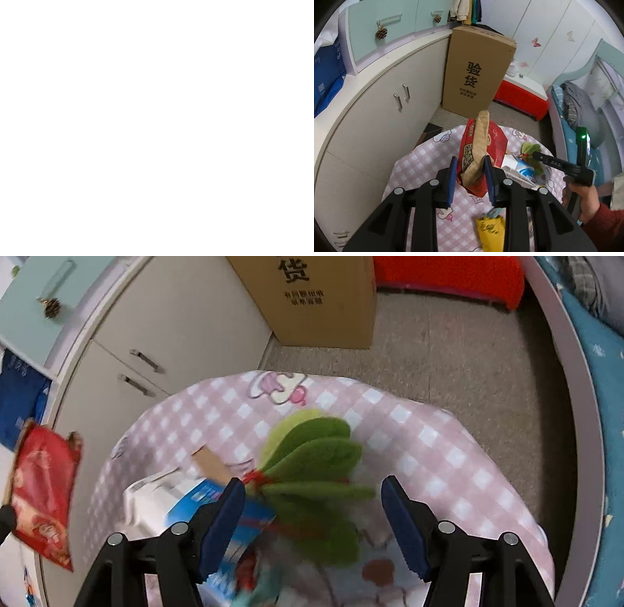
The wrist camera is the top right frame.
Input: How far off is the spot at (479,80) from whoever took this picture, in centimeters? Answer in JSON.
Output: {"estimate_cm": 87.0}
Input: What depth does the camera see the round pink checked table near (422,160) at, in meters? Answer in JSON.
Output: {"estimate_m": 0.245}
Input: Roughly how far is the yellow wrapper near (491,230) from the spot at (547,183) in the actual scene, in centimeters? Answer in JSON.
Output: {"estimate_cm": 23.1}
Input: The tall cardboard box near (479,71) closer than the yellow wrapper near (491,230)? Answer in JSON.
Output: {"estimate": false}
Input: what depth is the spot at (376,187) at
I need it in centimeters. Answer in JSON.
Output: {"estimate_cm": 42.0}
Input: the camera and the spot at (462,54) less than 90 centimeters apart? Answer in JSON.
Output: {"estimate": true}
